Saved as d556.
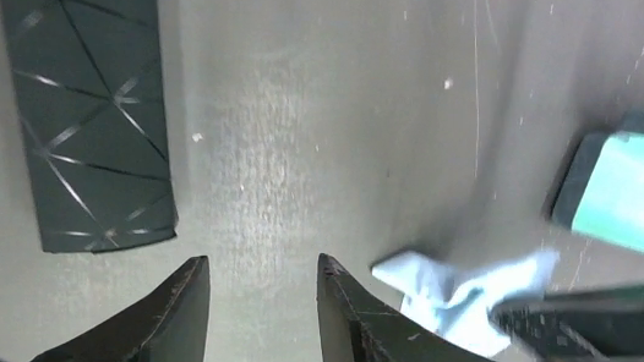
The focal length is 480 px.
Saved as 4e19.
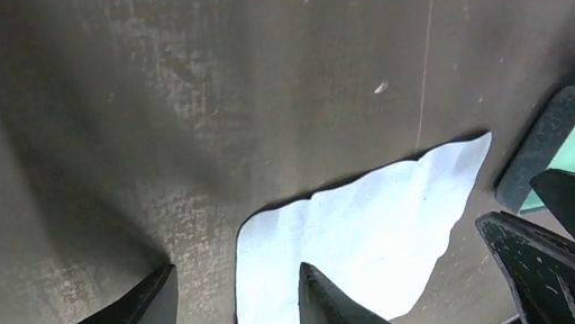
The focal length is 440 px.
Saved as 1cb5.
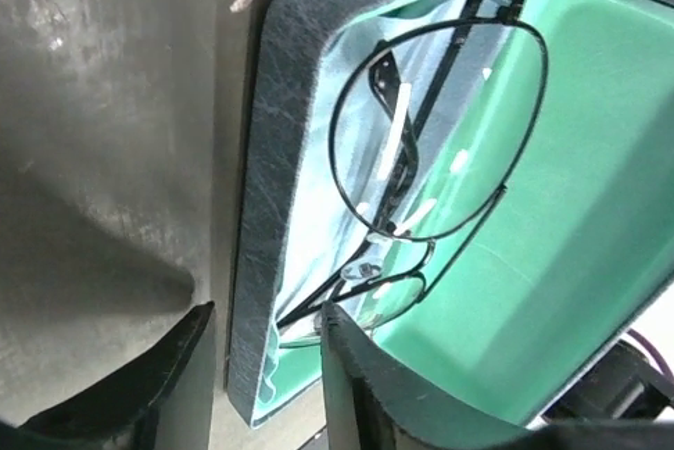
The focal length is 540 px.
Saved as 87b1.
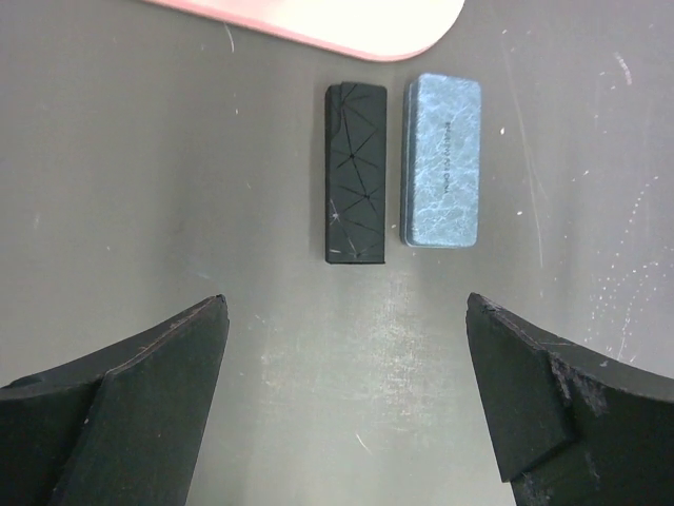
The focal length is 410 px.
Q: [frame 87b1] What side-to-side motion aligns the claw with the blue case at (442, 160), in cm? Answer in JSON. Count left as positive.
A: {"left_cm": -9.0}
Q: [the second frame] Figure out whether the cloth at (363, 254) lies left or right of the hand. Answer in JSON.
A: {"estimate": "right"}
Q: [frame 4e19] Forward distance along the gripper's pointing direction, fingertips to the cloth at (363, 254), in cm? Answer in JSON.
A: {"estimate_cm": 4.3}
